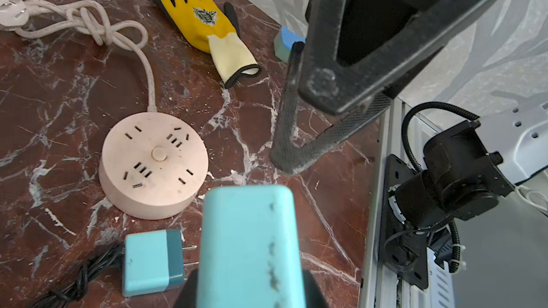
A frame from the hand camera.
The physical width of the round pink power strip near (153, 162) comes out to 0.096 m.
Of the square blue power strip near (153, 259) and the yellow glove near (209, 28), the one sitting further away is the yellow glove.
